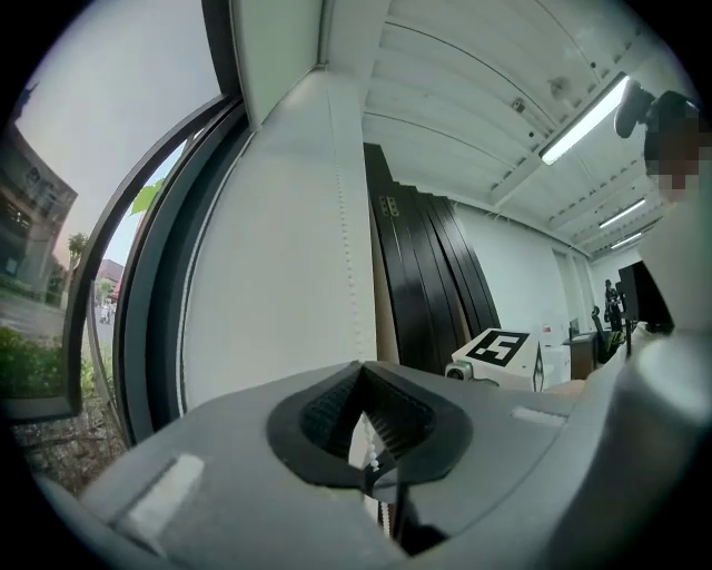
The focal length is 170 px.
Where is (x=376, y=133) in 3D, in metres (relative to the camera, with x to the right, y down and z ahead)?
(0.166, -1.287, 1.168)

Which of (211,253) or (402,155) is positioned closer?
(211,253)

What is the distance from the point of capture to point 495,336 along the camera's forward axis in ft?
0.529

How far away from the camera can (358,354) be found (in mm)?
187

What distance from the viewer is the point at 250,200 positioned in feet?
0.731

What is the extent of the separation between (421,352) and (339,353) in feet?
0.442

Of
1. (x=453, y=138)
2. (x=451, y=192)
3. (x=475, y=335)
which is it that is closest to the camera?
(x=475, y=335)

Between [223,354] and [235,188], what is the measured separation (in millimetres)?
256

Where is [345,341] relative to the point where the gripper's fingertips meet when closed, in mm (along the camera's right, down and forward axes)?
(-22, 17, 79)

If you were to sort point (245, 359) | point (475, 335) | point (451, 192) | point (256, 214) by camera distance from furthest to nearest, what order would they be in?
point (451, 192) → point (475, 335) → point (256, 214) → point (245, 359)

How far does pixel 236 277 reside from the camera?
0.188 metres

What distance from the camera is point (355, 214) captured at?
0.242 meters

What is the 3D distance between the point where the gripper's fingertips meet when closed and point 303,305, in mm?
114

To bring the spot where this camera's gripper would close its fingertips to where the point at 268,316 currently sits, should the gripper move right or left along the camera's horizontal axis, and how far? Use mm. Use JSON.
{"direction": "left", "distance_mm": 113}

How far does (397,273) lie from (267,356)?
223 mm

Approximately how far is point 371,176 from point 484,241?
2.080 m

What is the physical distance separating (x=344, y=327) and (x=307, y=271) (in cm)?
8.4

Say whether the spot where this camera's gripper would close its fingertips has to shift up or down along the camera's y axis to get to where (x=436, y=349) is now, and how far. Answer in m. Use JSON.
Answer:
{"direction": "down", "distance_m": 0.106}

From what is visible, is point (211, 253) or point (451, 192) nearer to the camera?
point (211, 253)

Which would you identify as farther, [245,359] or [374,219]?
[374,219]

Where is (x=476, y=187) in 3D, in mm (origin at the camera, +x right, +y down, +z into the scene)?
(1490, -1176, 1676)

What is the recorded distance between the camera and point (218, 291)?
179mm

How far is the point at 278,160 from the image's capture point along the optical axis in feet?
0.839

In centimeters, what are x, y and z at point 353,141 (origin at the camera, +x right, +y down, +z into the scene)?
(-0.9, -30.3, 30.2)

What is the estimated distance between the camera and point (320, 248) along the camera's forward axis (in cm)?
21.8

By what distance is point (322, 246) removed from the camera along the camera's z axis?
0.721ft

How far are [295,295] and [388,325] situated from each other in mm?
149
